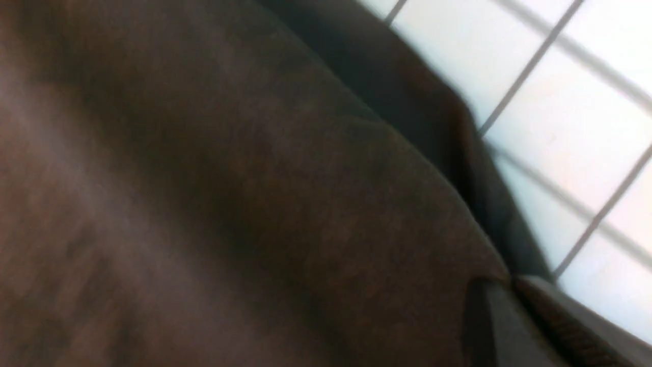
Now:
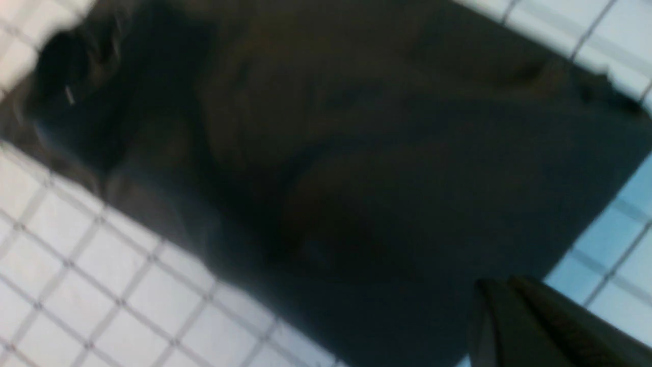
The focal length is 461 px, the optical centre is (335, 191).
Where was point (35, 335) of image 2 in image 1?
out of view
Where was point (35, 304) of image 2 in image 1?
out of view
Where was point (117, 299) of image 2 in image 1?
out of view
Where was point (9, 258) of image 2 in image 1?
out of view
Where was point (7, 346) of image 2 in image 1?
out of view
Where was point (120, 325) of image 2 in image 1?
out of view
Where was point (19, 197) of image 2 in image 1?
out of view
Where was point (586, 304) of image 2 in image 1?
out of view
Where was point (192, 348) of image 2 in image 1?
out of view
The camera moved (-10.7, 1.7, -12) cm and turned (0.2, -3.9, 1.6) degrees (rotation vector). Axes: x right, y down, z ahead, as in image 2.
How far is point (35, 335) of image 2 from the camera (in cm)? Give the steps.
In image 1: out of view, so can't triangulate
Depth ≈ 33.4 cm
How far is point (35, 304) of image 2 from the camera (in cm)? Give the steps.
In image 1: out of view, so can't triangulate
Depth ≈ 33.5 cm
